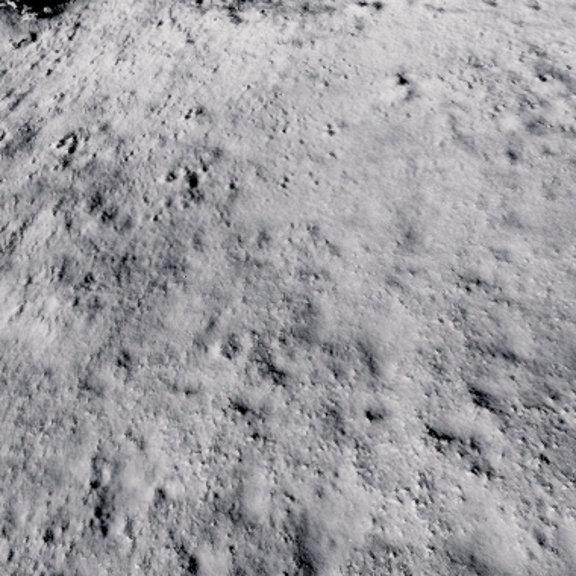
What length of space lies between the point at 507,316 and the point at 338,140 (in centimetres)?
934

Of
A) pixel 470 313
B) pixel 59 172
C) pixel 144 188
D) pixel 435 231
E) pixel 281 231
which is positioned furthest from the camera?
pixel 59 172

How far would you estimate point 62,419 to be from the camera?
11101 millimetres

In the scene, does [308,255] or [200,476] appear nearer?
[200,476]

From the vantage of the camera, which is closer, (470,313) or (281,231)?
(470,313)

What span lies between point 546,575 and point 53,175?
21093 mm

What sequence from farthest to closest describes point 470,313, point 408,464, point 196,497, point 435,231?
point 435,231 → point 470,313 → point 196,497 → point 408,464

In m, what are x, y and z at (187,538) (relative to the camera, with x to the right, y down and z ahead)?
(-1.71, 4.31, 7.97)

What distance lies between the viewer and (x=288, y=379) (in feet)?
32.9

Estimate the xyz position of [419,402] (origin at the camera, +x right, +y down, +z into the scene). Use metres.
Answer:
(2.48, 2.16, 8.66)

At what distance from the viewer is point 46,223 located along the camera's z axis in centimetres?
1815

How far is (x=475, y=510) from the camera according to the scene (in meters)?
6.83

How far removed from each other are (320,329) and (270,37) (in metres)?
19.3

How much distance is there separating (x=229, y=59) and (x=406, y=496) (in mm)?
22530

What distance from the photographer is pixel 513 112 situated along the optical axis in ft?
49.7

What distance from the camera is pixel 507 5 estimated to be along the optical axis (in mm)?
20226

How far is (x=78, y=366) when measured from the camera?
12.3 m

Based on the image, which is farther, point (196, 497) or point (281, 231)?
point (281, 231)

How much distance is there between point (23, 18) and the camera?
40210 millimetres

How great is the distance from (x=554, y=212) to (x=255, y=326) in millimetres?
7735

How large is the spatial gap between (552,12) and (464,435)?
58.6ft

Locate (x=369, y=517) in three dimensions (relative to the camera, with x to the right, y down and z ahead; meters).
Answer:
(1.32, 3.73, 7.29)

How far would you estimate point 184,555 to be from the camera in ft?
25.4
